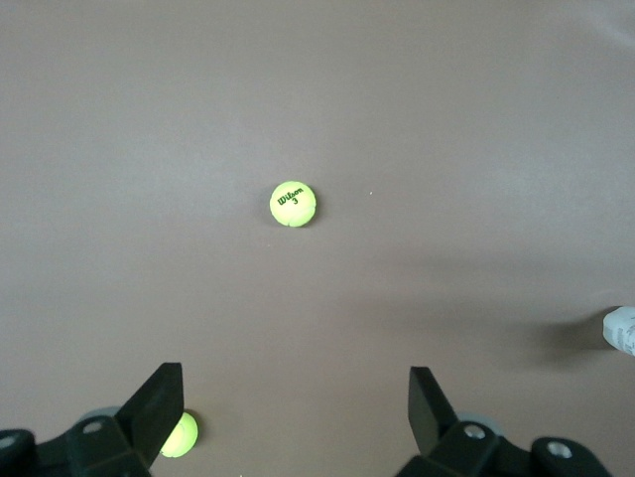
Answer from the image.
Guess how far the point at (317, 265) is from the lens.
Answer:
62.4 cm
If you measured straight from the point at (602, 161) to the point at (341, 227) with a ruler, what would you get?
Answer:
42.1 cm
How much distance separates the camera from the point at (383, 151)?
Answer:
60.7 cm
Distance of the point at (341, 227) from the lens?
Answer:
61.8 cm
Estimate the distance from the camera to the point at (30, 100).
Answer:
61.9 cm
